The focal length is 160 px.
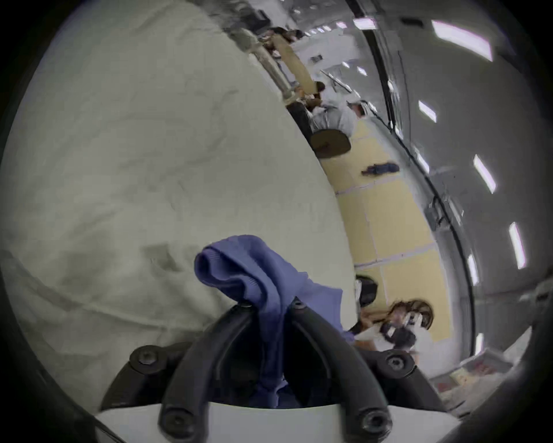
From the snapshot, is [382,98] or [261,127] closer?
[261,127]

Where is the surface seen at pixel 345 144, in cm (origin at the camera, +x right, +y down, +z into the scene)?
(66.5, -74.4, 137.3)

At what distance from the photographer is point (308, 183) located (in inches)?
25.99

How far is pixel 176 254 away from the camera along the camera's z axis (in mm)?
141

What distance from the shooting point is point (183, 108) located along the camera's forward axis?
6.98 inches

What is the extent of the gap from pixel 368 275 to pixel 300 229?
143.7 centimetres

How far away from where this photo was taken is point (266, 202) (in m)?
0.318

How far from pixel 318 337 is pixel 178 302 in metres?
0.132

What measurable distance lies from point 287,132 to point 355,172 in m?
1.782

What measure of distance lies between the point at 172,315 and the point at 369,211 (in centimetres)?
200.9

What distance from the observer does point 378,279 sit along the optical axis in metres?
1.377

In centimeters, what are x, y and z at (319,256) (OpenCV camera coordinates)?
(13.8, 11.1, 50.8)

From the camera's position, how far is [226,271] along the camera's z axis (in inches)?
3.74

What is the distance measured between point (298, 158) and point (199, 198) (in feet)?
1.818

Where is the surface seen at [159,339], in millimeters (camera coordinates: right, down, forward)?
(-102, 103, 95)

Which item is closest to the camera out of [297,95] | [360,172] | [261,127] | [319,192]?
[261,127]

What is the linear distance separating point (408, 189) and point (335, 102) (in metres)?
1.319

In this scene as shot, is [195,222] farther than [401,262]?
No

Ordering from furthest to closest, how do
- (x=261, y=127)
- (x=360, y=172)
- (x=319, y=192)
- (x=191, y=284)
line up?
(x=360, y=172), (x=319, y=192), (x=261, y=127), (x=191, y=284)

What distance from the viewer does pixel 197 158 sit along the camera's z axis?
19.0cm

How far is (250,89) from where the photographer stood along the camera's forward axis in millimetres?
418

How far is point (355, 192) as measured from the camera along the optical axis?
191.6 centimetres

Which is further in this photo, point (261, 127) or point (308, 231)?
point (308, 231)
